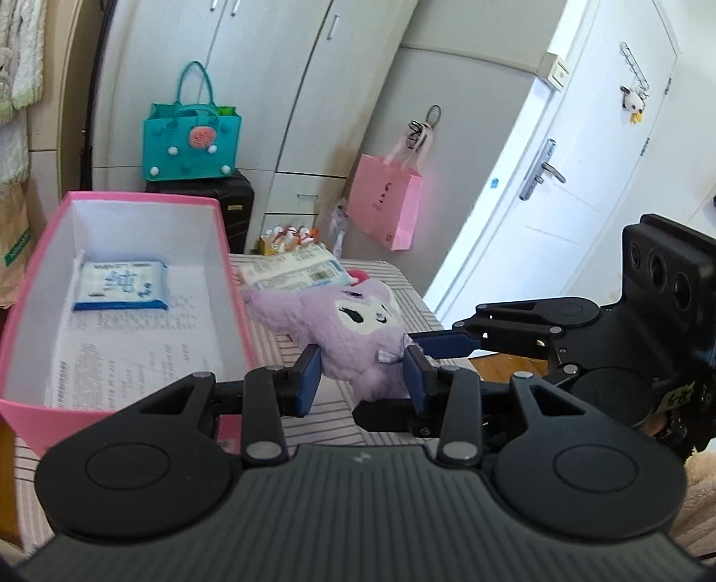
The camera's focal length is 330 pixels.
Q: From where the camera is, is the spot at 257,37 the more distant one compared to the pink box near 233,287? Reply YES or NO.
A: YES.
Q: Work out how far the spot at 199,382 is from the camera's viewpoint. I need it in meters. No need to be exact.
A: 0.09 m.
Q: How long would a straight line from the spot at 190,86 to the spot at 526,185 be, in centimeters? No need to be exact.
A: 111 cm.
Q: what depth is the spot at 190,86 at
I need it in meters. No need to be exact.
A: 0.84 m.
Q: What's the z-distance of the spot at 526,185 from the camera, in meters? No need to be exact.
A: 0.92 m.
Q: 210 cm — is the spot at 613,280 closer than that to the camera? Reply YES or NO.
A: YES.
